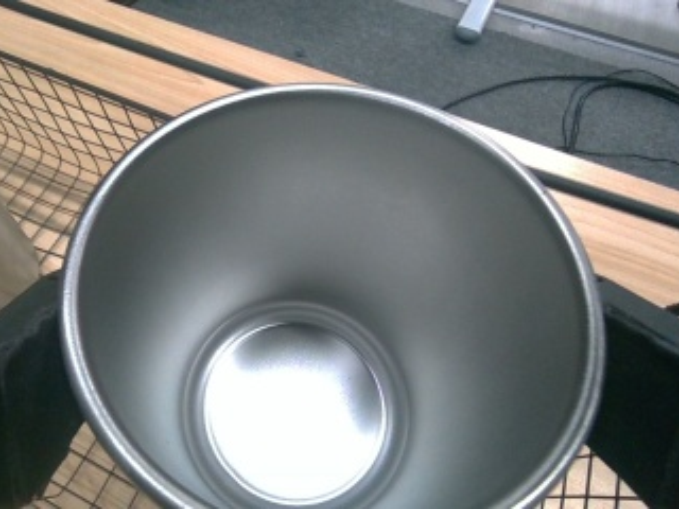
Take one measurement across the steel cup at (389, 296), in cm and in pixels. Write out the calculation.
True size ≈ 7.9 cm
Edges: (62, 296), (597, 296)
Size in pixels = 597 − 62 = 535 px
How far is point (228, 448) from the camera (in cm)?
10.7
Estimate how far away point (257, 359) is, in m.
0.123
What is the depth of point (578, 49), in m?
1.319
